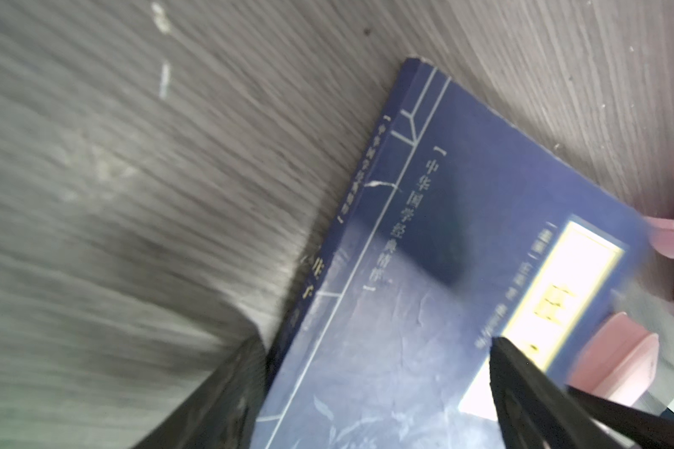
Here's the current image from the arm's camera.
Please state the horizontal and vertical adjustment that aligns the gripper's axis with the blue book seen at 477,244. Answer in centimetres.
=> right: 3.4; up: 3.4
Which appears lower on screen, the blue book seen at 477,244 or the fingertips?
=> the fingertips
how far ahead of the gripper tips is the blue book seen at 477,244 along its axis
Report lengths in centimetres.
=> 1.2
